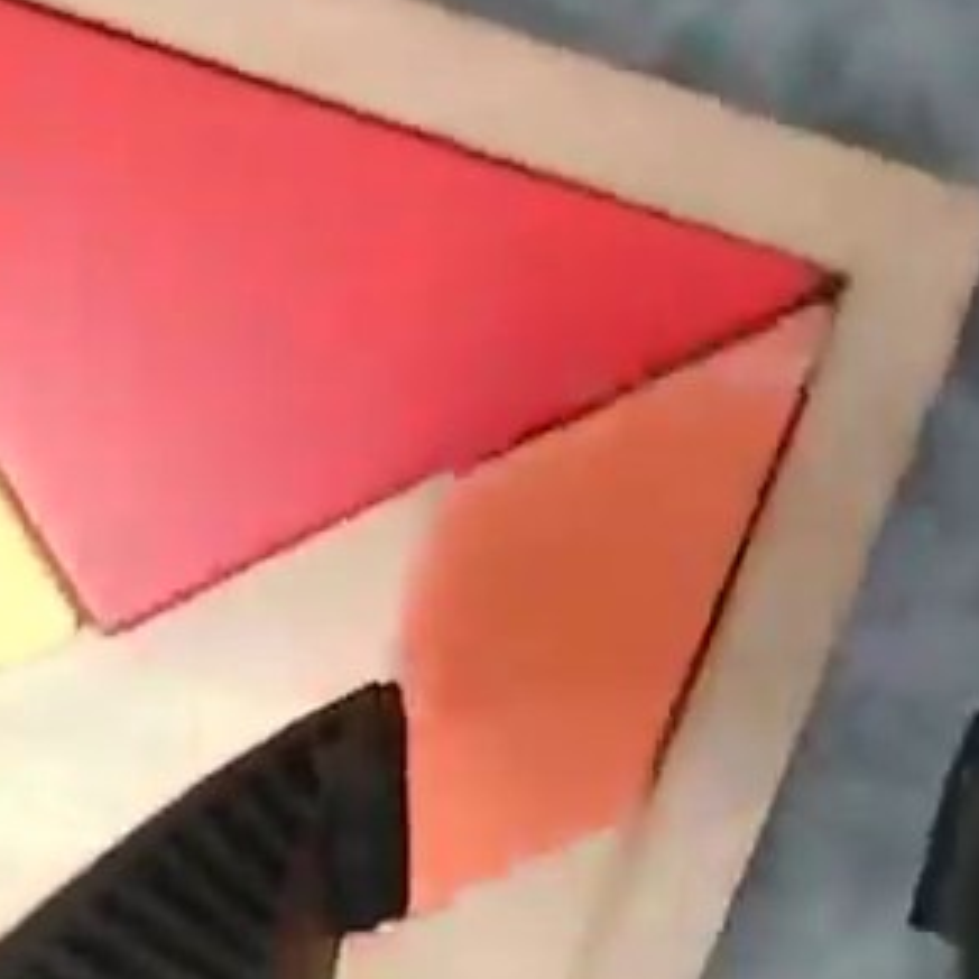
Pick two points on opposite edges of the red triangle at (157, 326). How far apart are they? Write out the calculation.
Real span ≈ 4.5 cm
Endpoints: (71, 587), (240, 76)
Span in the image = √((240 - 71)² + (587 - 76)²) = 538 px
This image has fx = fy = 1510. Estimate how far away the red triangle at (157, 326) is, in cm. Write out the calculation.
Depth = focal length · real span / span in the image = 1510 · 4.5 / 538 = 12.6 cm
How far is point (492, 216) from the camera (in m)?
0.12
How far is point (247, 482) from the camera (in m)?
0.13
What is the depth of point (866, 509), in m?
0.13
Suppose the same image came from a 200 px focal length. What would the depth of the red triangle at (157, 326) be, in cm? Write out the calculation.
Depth = focal length · real span / span in the image = 200 · 4.5 / 538 = 1.7 cm
